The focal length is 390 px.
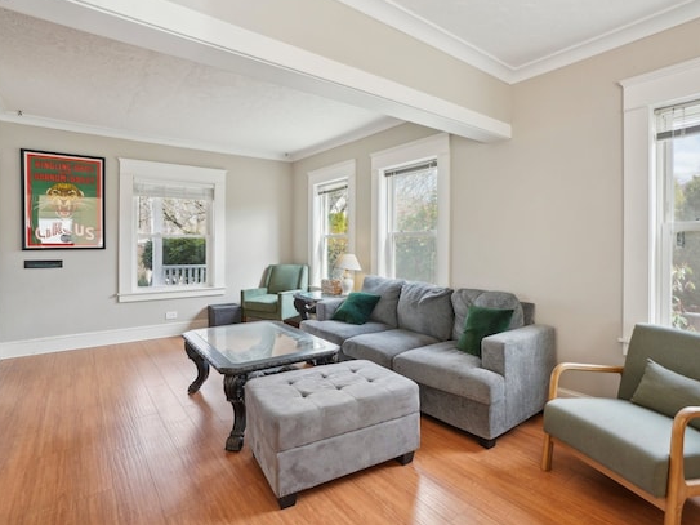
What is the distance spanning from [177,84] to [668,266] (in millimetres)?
3984

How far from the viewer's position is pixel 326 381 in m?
2.30

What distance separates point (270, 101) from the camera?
12.3ft

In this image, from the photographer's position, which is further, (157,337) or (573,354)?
(157,337)

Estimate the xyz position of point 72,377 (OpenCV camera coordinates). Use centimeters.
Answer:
(-260, 108, 379)

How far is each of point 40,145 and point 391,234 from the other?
4.06m

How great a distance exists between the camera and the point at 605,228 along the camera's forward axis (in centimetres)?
261

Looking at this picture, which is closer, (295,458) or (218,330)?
(295,458)

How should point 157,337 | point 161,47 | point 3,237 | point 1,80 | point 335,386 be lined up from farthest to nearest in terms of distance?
point 157,337
point 3,237
point 1,80
point 335,386
point 161,47

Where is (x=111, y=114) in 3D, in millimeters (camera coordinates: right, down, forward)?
(-2547, -1592, 4261)

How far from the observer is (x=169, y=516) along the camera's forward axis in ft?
6.11

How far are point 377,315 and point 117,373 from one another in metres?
2.58

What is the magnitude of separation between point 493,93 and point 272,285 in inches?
158

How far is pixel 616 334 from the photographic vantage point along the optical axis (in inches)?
102

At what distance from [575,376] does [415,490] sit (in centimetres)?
163

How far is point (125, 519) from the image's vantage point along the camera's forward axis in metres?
1.85

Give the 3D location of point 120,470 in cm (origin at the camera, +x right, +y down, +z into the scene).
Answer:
(-128, 116, 225)

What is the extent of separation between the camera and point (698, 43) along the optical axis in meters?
2.19

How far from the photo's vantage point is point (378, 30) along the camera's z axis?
2.29 metres

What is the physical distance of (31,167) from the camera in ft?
14.5

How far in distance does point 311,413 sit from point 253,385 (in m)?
0.50

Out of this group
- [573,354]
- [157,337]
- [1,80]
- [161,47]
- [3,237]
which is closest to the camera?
[161,47]

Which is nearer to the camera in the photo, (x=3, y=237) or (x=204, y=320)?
(x=3, y=237)
